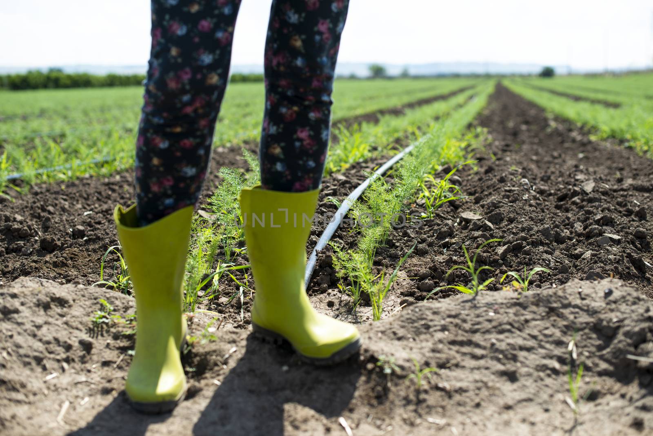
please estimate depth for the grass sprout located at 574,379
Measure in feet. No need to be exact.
4 ft
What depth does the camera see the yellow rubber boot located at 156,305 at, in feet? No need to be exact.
4 ft
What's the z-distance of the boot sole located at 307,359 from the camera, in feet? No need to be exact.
4 ft
